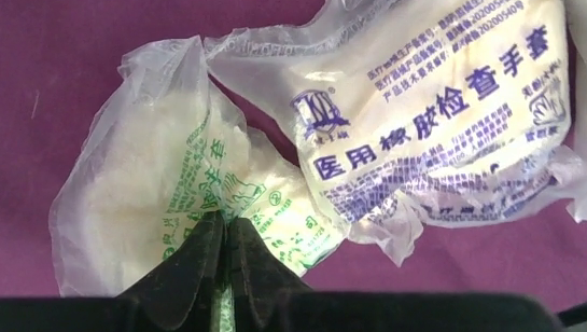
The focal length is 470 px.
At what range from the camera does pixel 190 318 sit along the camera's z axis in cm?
6.6

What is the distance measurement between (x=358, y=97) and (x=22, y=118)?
0.107 meters

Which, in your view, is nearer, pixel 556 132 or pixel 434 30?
pixel 434 30

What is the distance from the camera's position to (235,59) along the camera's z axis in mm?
123

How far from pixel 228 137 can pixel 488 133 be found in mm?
70

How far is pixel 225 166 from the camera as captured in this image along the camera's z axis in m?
0.142

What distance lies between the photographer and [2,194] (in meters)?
0.161

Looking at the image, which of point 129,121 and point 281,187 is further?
point 281,187

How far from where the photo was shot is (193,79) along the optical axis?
0.422ft

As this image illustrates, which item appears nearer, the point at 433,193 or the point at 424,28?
the point at 424,28

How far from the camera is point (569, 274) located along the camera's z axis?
23.7 cm

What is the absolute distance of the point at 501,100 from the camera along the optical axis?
0.409 feet

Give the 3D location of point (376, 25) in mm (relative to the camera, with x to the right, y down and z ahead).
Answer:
(20, -34, 118)

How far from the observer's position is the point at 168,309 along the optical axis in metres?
0.071

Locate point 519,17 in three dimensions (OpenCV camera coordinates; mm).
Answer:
(53, -35, 118)

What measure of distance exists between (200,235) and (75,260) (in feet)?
0.192

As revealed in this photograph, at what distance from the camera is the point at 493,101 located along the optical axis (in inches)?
4.88

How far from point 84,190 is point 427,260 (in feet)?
0.493

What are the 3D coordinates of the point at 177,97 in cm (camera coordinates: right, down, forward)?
(-3.3, -1.9, 12.9)

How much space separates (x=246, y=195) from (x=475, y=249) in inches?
4.67
